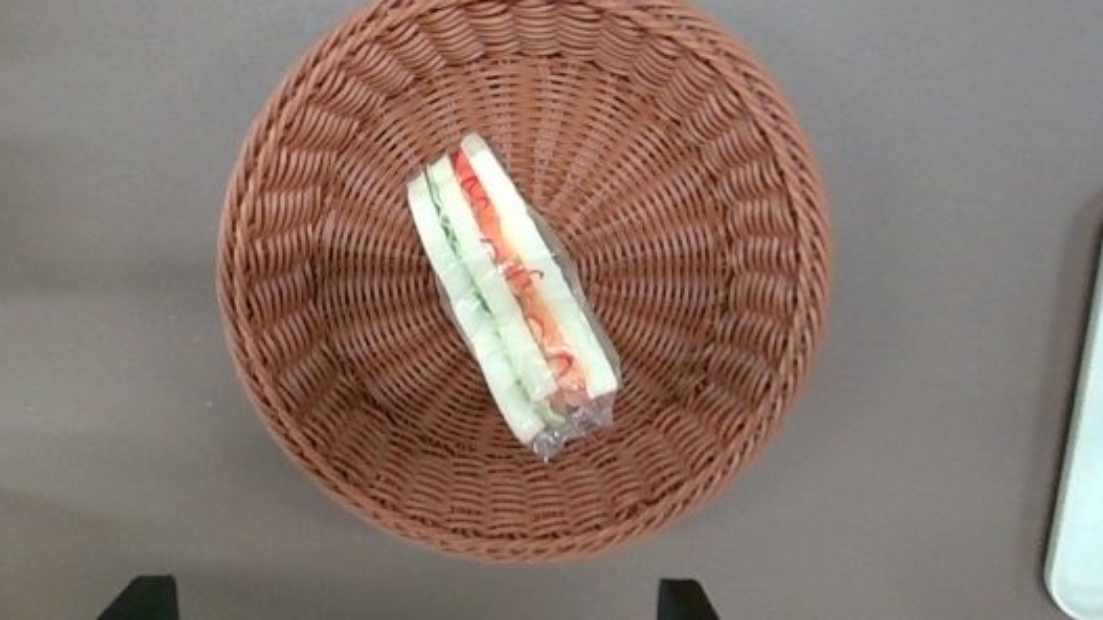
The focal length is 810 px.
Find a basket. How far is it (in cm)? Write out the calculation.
Location: (639, 128)
Edges: (218, 260), (829, 260)
Apparent size = 829 - 218 = 611 px
Actual size ≈ 28.9 cm
Distance from the camera = focal length * actual size / apparent size = 810 * 28.9 / 611 = 38.3 cm
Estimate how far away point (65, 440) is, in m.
0.471
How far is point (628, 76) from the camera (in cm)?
40.1
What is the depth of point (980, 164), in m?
0.425
